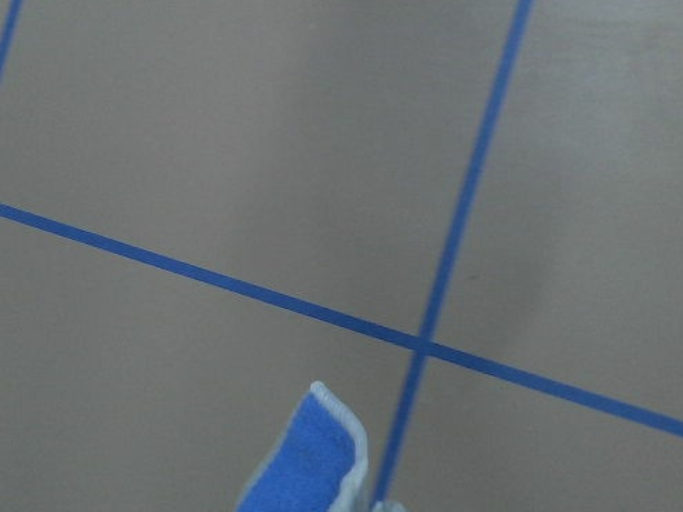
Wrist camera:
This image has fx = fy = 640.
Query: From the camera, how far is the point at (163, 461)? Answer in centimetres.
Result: 48 centimetres.
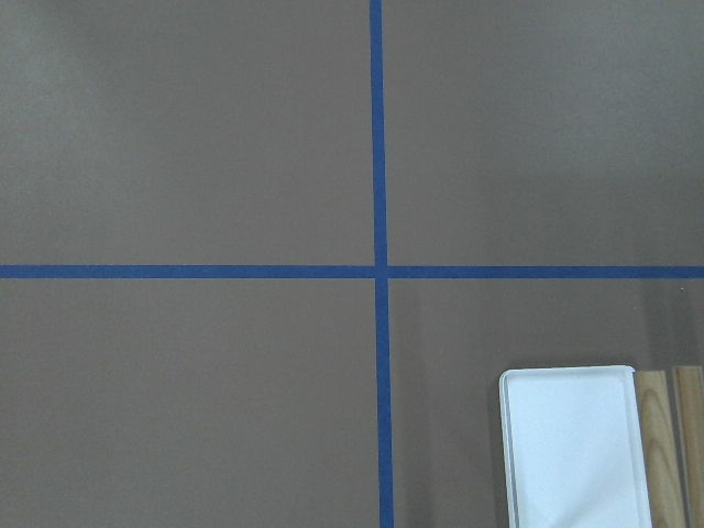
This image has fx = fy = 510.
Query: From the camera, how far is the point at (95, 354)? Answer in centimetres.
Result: 37 centimetres.
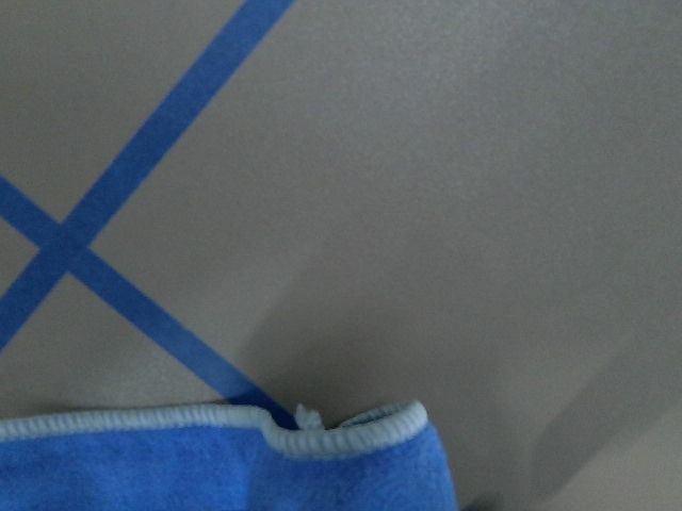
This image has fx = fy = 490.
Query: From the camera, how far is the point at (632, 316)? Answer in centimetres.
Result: 16 centimetres.
